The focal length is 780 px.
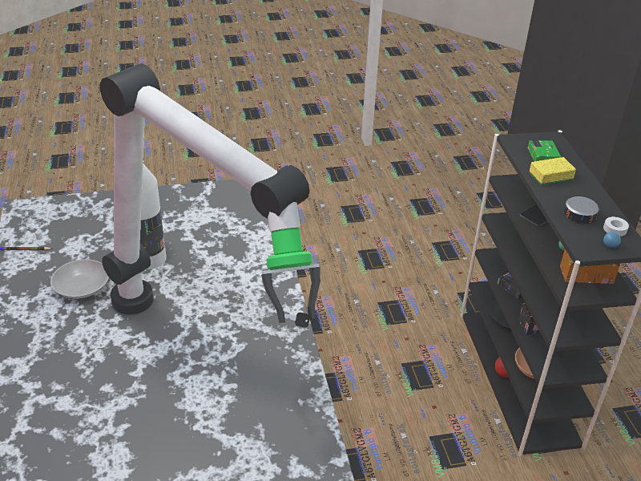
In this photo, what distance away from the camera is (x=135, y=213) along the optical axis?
1.65 metres

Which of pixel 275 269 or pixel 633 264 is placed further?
pixel 633 264

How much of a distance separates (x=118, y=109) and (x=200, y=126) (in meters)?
0.16

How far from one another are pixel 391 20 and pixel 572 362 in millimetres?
3323

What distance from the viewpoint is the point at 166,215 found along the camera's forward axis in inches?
84.24

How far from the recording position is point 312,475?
1493 millimetres

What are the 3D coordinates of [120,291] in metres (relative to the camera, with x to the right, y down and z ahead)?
(-0.466, 0.119, 1.815)

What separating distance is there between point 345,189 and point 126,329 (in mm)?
1862

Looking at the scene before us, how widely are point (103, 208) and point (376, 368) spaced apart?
108.0 cm

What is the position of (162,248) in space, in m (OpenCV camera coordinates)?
(-0.397, 0.019, 1.951)

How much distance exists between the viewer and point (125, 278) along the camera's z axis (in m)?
1.75

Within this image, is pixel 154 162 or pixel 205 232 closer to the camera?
pixel 205 232

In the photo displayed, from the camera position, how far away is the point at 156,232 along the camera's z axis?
6.252 feet

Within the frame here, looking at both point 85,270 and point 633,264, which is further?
point 633,264

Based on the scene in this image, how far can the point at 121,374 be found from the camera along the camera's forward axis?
66.17 inches

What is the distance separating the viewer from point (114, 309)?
1832mm

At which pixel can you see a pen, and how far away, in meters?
[24, 248], 1.998 meters

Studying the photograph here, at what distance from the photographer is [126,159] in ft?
5.01
